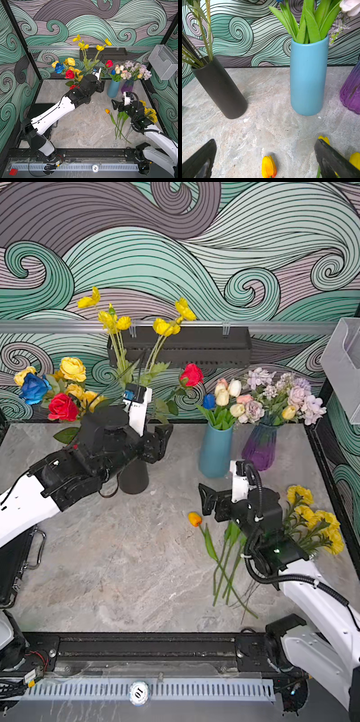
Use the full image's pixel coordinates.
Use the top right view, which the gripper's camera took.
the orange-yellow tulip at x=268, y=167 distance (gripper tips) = 183 mm.
